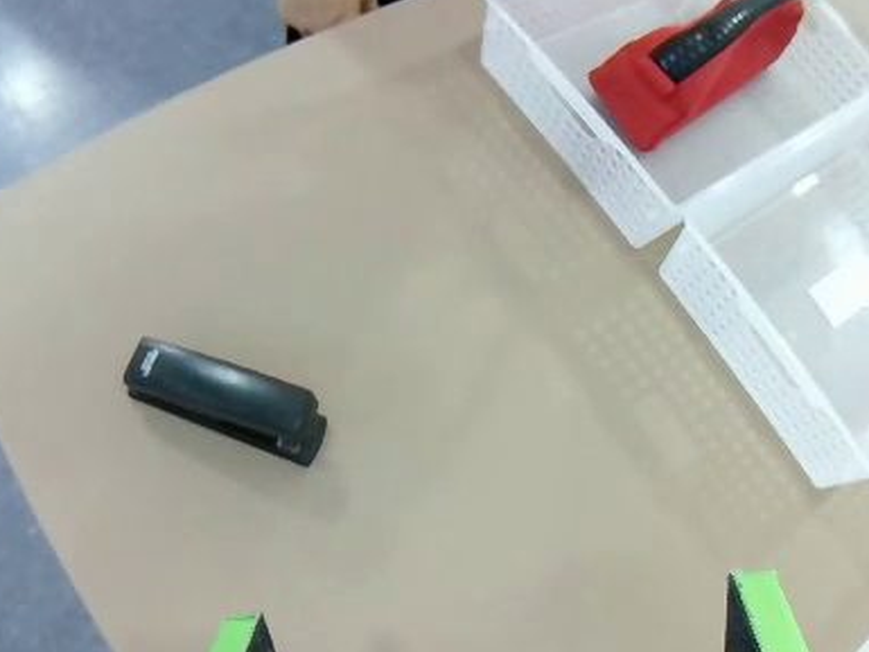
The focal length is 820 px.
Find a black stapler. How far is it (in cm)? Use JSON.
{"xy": [258, 409], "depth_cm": 43.2}
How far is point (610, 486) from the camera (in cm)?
51.0
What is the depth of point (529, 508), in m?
0.496
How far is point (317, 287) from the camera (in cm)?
52.0
